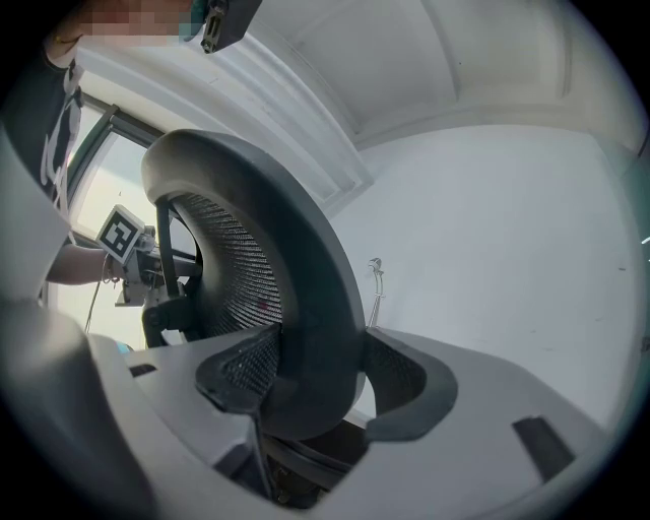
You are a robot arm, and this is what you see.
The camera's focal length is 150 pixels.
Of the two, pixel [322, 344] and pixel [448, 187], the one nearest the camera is pixel [322, 344].
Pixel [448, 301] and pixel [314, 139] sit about 1.22 meters from each other.
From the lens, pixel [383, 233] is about 0.95 meters away.
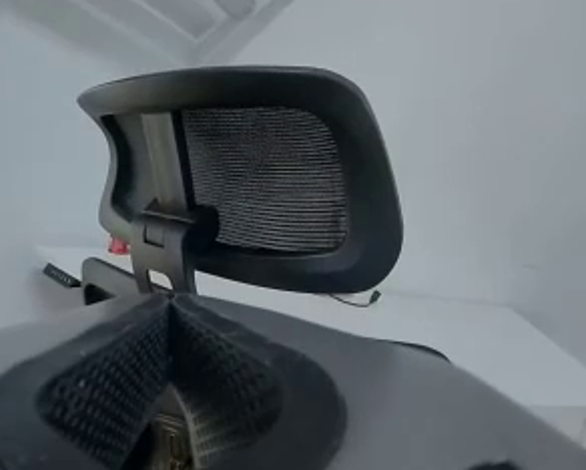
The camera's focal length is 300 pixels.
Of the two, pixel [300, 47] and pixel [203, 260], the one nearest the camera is pixel [203, 260].
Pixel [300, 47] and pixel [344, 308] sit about 0.92 meters from each other.
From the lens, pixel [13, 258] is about 0.66 meters away.
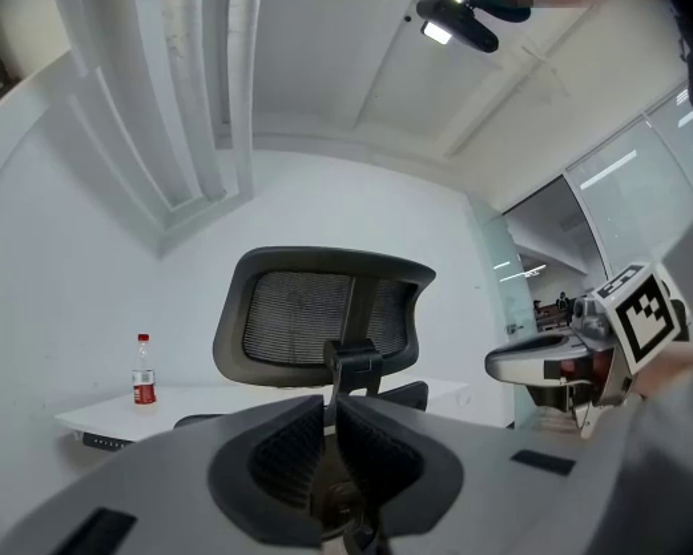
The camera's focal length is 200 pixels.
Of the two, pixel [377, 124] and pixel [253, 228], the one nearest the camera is pixel [253, 228].
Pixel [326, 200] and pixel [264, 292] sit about 1.25 meters from each other.
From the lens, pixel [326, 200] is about 1.35 meters away.
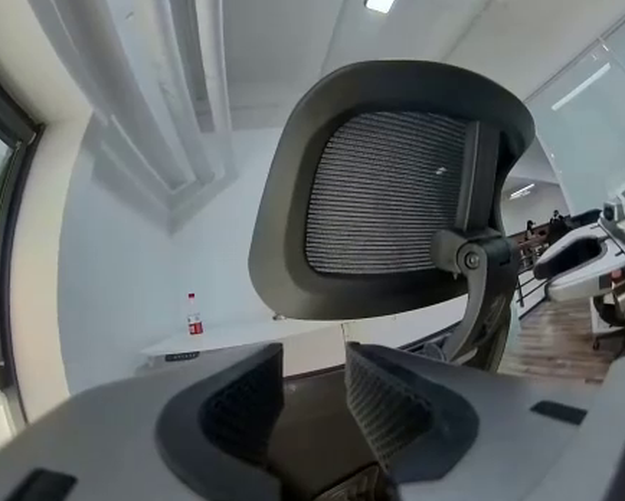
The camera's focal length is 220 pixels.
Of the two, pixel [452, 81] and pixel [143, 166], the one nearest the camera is pixel [452, 81].
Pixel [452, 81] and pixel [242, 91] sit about 2.63 meters from each other.
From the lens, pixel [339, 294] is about 0.16 meters away.
